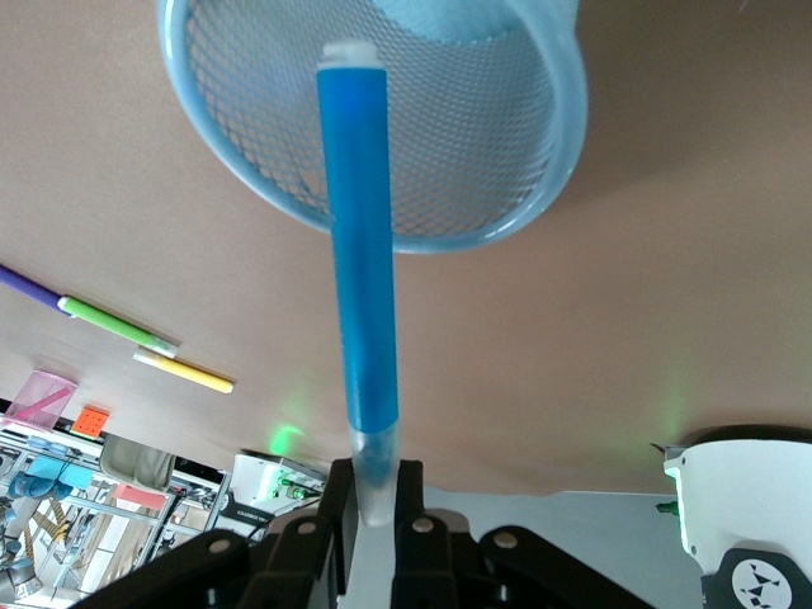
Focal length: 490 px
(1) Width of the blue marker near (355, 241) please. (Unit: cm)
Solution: 1.4 centimeters.
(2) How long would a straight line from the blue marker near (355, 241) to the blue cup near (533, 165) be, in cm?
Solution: 4.9 centimeters.
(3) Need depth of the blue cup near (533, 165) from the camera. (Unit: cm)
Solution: 12.3 centimeters.
